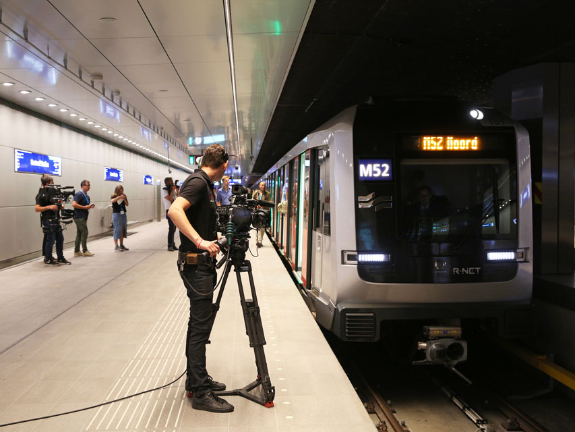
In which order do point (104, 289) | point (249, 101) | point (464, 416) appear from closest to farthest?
point (464, 416) < point (104, 289) < point (249, 101)

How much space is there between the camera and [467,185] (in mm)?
4680

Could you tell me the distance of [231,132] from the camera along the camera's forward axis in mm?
17476

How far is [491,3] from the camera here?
4.71 meters

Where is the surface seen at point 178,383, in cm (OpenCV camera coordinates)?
(-85, 132, 375)

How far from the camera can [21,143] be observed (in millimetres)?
10910

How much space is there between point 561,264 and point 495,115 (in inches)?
90.8

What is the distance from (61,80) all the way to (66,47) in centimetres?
202

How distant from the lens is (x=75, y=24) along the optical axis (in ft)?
20.4

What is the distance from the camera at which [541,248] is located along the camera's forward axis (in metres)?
5.89

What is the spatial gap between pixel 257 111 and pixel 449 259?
9.57 meters

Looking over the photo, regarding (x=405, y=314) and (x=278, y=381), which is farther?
(x=405, y=314)

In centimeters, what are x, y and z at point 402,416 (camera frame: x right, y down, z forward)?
(111, 192, 454)

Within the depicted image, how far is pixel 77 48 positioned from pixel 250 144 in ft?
50.0

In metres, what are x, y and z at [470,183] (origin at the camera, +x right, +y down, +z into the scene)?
(1.82, -0.32, 4.69)

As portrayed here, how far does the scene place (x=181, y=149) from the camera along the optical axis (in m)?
22.6

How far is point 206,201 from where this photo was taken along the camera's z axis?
3.19 meters

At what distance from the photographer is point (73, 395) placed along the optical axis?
3.53 m

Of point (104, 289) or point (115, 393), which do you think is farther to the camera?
point (104, 289)

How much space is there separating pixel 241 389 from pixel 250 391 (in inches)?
5.0

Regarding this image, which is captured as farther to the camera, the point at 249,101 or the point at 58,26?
the point at 249,101

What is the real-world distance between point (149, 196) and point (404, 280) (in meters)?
23.1

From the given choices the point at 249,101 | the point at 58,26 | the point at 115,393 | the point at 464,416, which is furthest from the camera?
the point at 249,101
